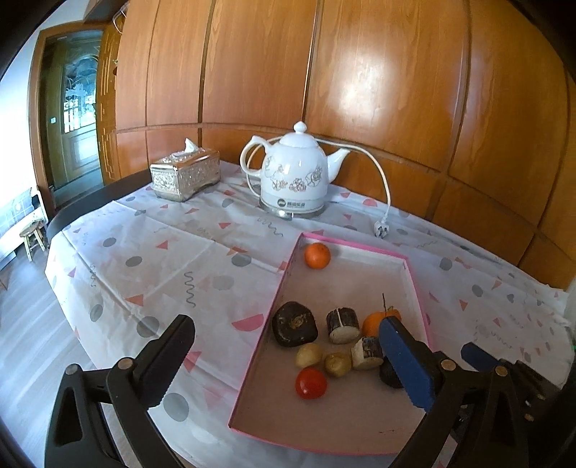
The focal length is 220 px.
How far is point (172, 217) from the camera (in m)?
0.423
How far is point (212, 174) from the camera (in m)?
0.556
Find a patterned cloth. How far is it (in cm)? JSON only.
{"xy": [143, 260], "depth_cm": 30.4}
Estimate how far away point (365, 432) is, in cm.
14.1
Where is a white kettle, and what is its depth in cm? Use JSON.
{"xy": [297, 172], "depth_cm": 40.5}
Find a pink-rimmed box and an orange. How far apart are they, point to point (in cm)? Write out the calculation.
Pink-rimmed box: at (360, 416), depth ≈ 15.5 cm
Orange: at (316, 254), depth ≈ 31.3 cm
Gap in the image plane ≈ 15.2 cm
Depth gap = 31.3 - 15.5 = 15.8 cm
Straight-line distance = sqrt(gap in the image plane^2 + depth gap^2) = sqrt(15.2^2 + 15.8^2) = 21.9 cm
